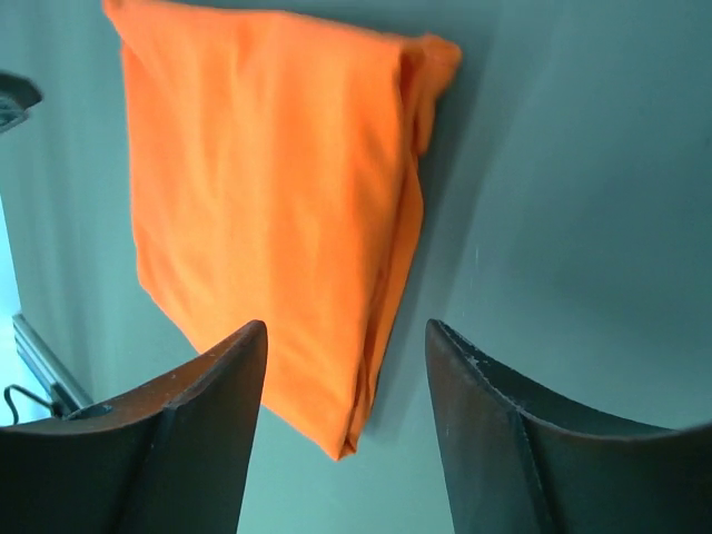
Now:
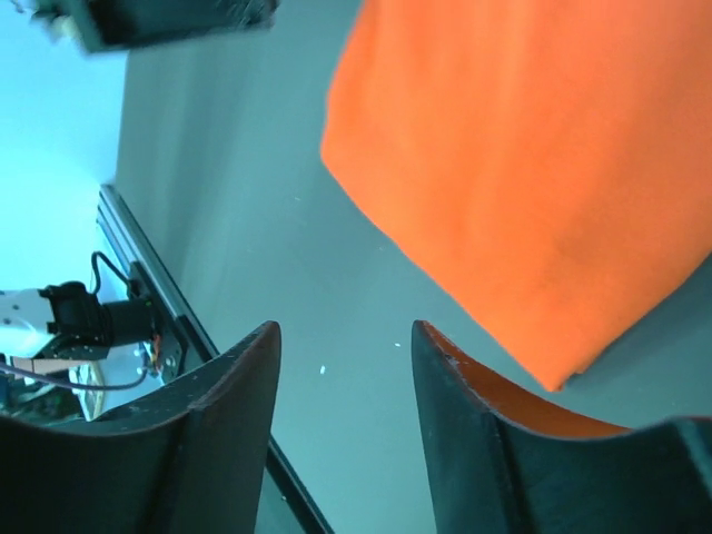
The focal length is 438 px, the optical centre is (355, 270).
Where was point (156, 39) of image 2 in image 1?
moved
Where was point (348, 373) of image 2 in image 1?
hidden
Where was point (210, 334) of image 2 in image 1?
hidden
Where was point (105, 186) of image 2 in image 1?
[16, 317]
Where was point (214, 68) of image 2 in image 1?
[60, 193]
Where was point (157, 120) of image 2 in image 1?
[35, 247]
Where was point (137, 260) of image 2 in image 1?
[55, 382]
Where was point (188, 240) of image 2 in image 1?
[86, 352]
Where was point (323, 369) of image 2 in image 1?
hidden
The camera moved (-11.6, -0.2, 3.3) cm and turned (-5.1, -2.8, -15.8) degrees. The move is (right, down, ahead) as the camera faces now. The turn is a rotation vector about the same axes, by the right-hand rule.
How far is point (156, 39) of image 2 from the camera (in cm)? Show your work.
Same point in image 1: it moved, so can't triangulate
Depth by eye ≈ 20.2 cm
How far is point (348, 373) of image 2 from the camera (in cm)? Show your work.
Same point in image 1: hidden, so can't triangulate
Depth by eye ≈ 34.2 cm
